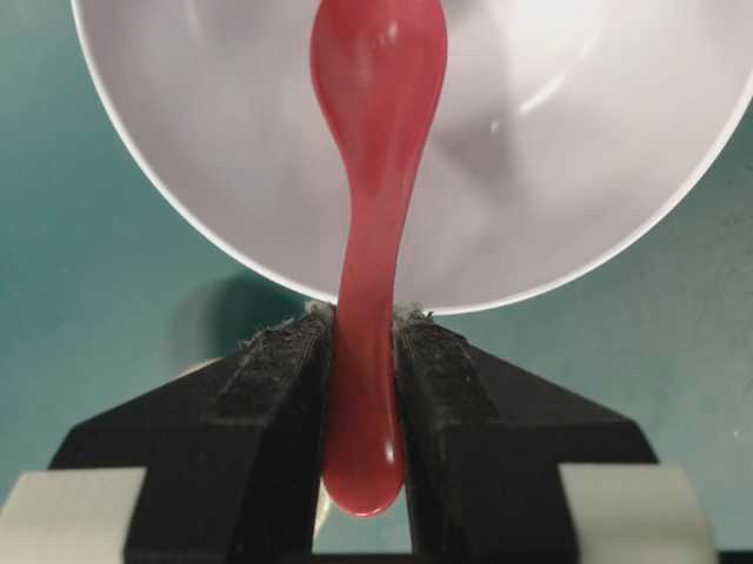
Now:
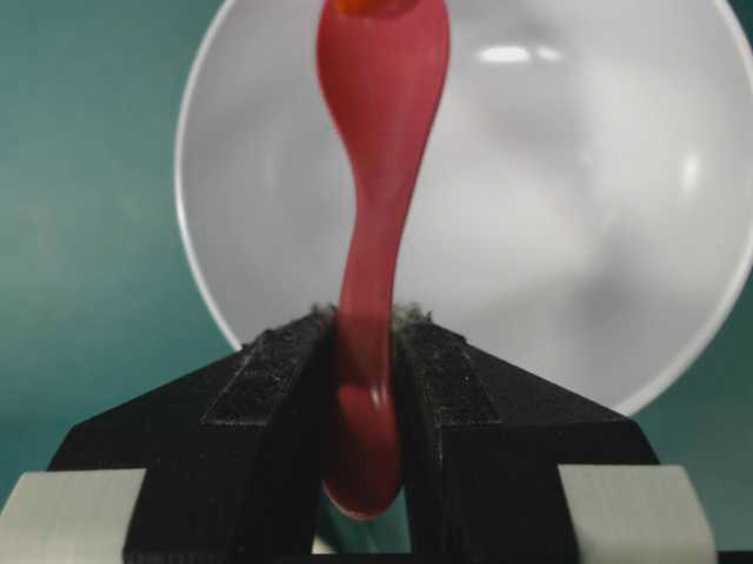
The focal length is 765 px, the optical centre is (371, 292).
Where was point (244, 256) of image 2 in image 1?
[178, 66]
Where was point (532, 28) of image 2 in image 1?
out of view
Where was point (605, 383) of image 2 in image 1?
[600, 207]
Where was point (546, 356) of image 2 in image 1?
[532, 170]
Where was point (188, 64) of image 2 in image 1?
out of view
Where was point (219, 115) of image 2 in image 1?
out of view
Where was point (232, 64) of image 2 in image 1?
out of view
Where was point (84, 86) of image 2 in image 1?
out of view
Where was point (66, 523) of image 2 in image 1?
on the gripper
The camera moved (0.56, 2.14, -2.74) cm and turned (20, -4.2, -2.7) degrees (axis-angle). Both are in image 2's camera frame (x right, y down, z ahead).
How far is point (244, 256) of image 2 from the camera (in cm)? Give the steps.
Match in image 1: (178, 66)
Lens distortion: small
Corrected for the turn = (178, 66) rotated by (-20, 4.2, 2.7) degrees = (248, 334)
Disparity in y = 334 - 256 = 78 px
Pixels from centre = 334 - 292 = 42 px
Depth = (focal length * move down - pixels from centre * move ahead) / disparity = (765 * 2.14 - 42 * (-2.74)) / 78 = (1637.1 - (-115.08)) / 78 = 1752.18 / 78 = 22.5 cm
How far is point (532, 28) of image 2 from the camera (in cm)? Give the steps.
Match in image 1: out of view, so can't triangulate
Depth by eye ~ 22.3 cm
